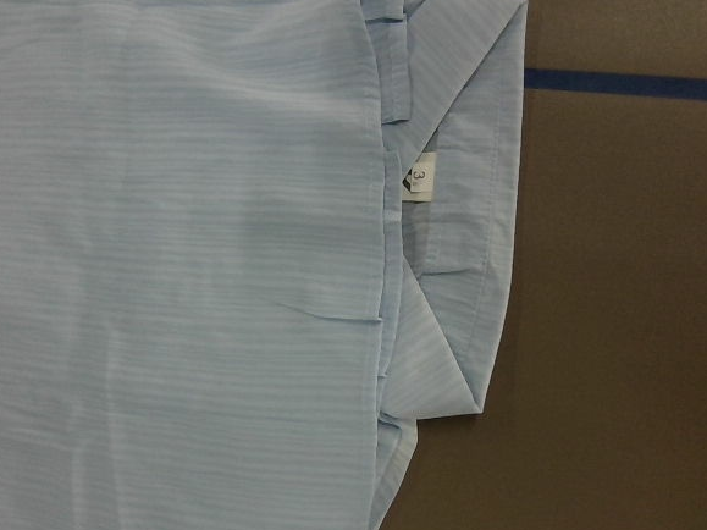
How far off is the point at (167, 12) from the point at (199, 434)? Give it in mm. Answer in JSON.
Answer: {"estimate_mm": 236}
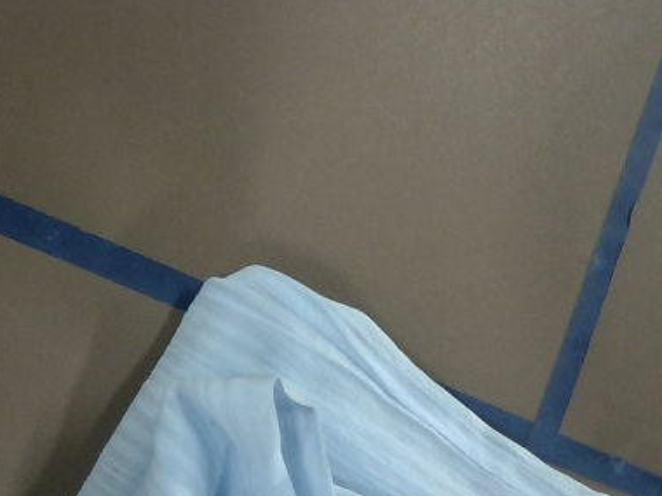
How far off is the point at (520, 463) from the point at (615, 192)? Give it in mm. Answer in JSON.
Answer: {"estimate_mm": 93}
